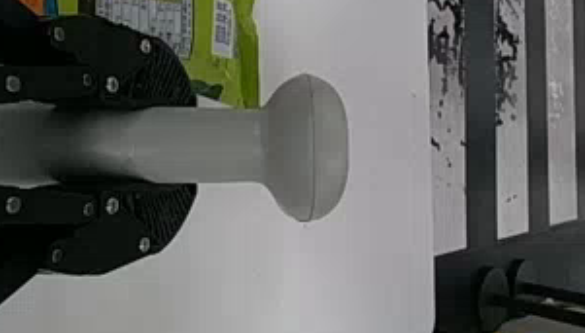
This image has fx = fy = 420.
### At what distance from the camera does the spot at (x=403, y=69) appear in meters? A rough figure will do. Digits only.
0.5

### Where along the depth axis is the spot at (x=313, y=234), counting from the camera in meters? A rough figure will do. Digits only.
0.4

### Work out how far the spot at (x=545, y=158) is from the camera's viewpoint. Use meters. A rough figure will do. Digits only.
2.6

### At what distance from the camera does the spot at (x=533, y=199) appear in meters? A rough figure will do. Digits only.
2.5

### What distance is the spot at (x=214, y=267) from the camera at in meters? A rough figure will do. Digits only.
0.4

